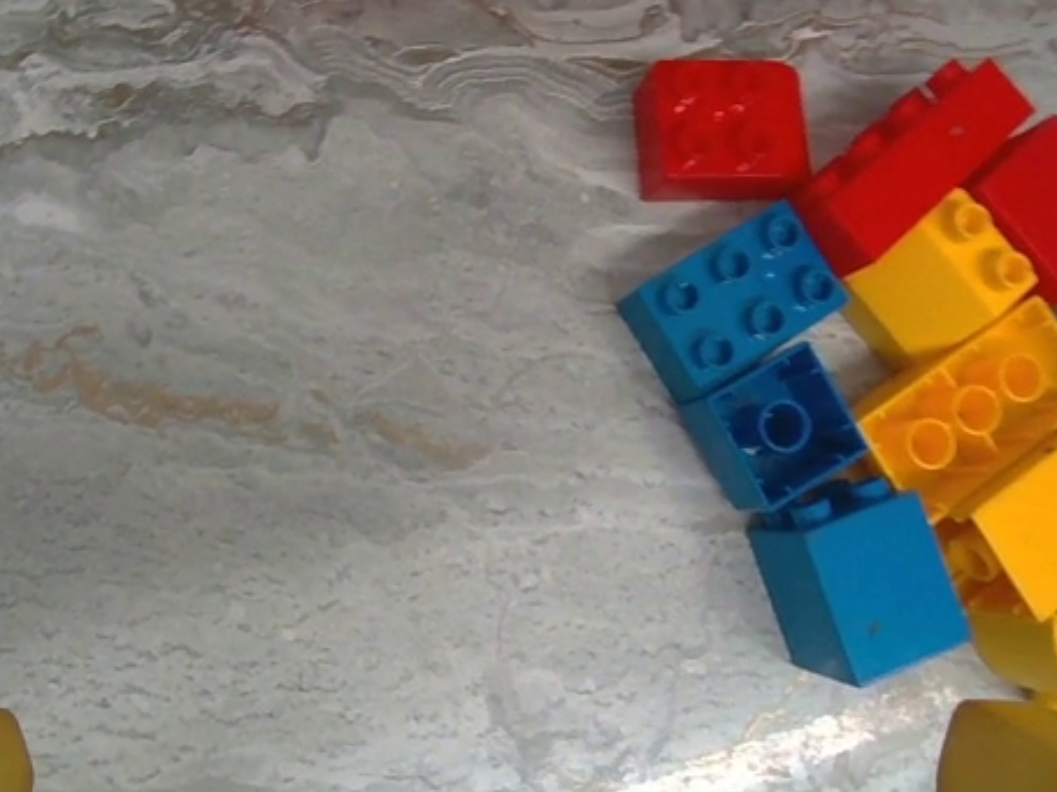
depth of the red lego @ (721,124)
Use inches. Roughly is fine. Answer in a sentence.
I'd say 9in.
Does the blue lego @ (851,563) measure wider than 2.2in across? (yes/no)
No.
Measure the blue brick @ (758,286) to the blue lego @ (851,563), straight line. Use inches. Roughly is fine. Tell me briefly.
3in
Is the red lego @ (721,124)'s width bigger than 0.97in? (yes/no)
Yes.
What is the longest dimension of the blue brick @ (758,286)? Use inches. Roughly is fine. Tell me briefly.
Probably 2in.
Before I pick it up, is the blue brick @ (758,286) wider than 2in? (yes/no)
No.
Give the depth of the blue brick @ (758,286) relative to the camera. Use inches. Roughly is fine. Tell me briefly.
Close to 9in.
